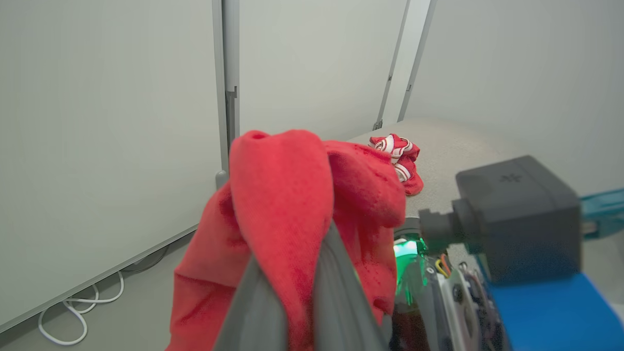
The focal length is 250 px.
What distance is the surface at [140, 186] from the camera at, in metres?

0.615 metres

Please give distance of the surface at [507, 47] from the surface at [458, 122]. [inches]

14.2 inches

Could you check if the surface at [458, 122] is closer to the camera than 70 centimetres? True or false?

false

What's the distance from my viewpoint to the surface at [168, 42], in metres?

0.536 metres

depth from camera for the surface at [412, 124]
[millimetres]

1100 millimetres

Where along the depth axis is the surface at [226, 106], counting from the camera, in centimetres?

73.0 centimetres

